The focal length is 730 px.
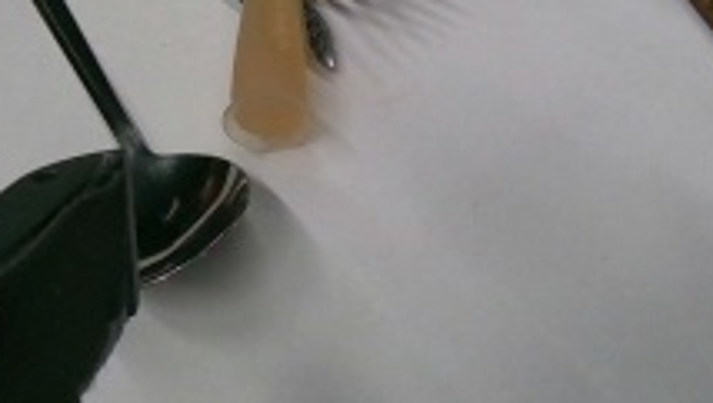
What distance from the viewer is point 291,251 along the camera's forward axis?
16.1 centimetres

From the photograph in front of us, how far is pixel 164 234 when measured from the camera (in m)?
0.151

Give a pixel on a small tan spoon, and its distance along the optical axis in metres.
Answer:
[278, 4], 0.185 metres

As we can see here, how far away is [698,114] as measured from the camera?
0.163 meters

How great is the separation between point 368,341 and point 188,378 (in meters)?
0.036

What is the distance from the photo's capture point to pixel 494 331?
0.142 m

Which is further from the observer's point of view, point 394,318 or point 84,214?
point 394,318

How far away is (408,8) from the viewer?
20.0 cm

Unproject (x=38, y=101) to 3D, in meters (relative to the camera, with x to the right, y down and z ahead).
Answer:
(-0.086, -0.028, 0.199)

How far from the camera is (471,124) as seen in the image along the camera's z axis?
17.2 centimetres

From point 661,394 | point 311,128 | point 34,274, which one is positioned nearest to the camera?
point 34,274

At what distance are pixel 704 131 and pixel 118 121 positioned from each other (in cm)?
14.3

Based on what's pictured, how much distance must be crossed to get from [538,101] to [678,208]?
4.2 centimetres

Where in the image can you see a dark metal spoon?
(121, 138)

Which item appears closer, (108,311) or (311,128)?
(108,311)

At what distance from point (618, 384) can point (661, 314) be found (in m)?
0.017

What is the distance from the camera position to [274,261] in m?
0.160

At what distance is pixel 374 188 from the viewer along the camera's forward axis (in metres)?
0.167

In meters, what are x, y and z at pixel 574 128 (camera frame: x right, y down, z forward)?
(0.051, -0.017, 0.167)
